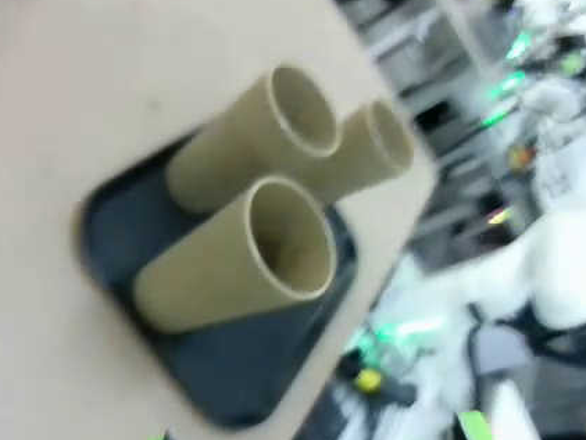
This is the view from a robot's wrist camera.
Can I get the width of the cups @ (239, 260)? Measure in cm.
7.6
